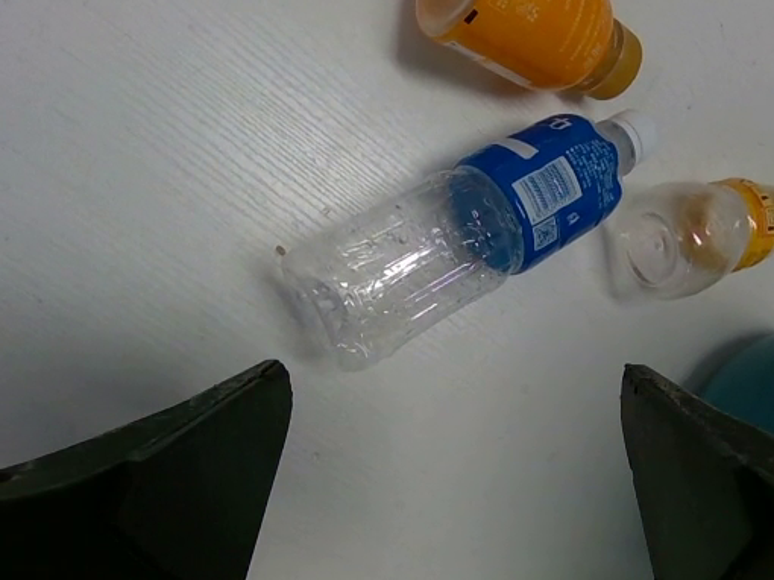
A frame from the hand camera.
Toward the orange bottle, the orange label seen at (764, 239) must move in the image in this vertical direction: up.
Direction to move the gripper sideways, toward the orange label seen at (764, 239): right.
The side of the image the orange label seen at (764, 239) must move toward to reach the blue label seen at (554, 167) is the left.
